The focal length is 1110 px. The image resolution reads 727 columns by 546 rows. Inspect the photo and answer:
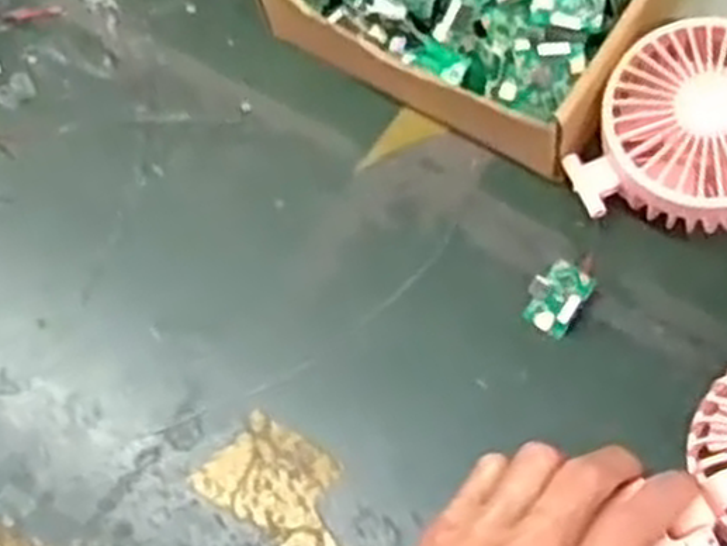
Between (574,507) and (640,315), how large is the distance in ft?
0.364

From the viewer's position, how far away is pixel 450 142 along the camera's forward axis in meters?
0.518

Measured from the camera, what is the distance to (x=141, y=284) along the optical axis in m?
0.516

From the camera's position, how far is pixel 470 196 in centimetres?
50.6

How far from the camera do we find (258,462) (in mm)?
476

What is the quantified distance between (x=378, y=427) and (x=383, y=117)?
0.482 ft

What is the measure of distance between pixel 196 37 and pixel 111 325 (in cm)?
14.7

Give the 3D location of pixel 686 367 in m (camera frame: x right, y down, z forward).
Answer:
(0.139, 0.040, 0.466)

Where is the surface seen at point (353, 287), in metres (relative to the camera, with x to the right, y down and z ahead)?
(-0.004, 0.007, 0.501)

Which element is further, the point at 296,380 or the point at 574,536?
the point at 296,380

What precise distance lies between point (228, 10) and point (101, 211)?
0.382ft

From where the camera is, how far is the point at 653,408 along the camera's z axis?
46.0 centimetres

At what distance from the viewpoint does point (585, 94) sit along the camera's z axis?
0.473 m

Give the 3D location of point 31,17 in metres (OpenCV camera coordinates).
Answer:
(-0.159, -0.122, 0.578)

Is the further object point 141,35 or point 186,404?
point 141,35

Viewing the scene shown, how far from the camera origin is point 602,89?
1.556 ft

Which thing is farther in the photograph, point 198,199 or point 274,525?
point 198,199

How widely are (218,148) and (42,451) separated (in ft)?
0.517

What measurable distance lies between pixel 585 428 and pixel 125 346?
8.08 inches

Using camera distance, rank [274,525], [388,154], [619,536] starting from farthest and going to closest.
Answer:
1. [388,154]
2. [274,525]
3. [619,536]

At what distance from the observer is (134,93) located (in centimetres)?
55.0

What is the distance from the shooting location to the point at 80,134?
1.797 ft

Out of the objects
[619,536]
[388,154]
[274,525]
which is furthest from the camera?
[388,154]
